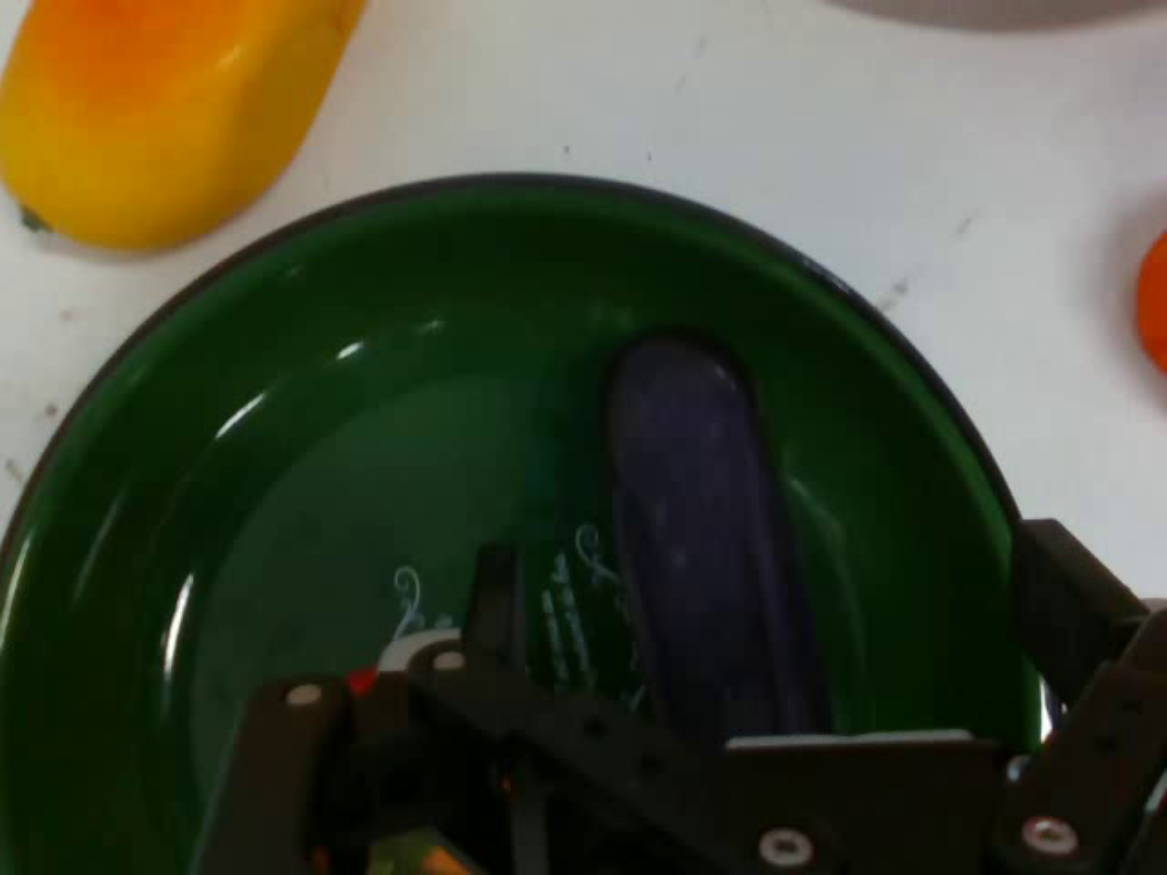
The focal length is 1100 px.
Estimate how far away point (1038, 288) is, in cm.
27.0
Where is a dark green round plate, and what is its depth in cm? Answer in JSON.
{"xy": [239, 474], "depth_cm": 26.1}
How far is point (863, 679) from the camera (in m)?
0.25
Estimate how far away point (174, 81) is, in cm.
23.6
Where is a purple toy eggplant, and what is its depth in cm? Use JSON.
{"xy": [712, 529], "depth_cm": 21.4}
